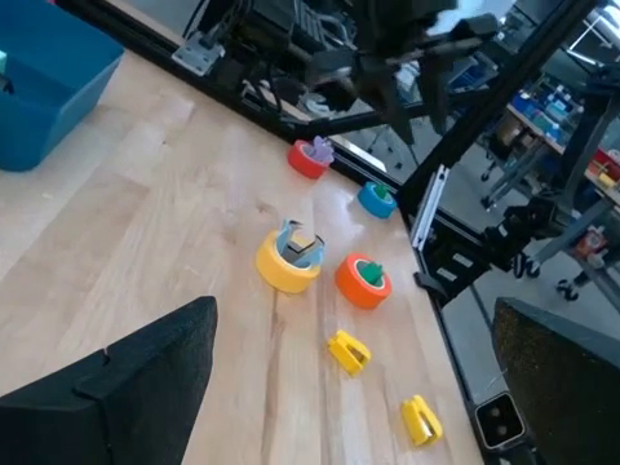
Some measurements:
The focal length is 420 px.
From where this photo was taken, how far away is the surface at (289, 389), in inches?
The surface at (289, 389) sits about 12.6 inches away.

camera-to-surface at (479, 297) minus camera-to-surface at (85, 169), in inches?
by 96.3 inches

Say which is nearer to the lens: the surface at (288, 273) or the surface at (563, 249).
It's the surface at (288, 273).

Which one is closer to the lens, the surface at (136, 92) or the surface at (601, 394), in this image?
That would be the surface at (601, 394).

How much distance lies between the surface at (601, 394) and the surface at (563, 249), point to point, in inches?
It's about 163.4 inches.

dist the surface at (136, 92) to the surface at (479, 297), in inches?
My estimate is 108.0 inches.

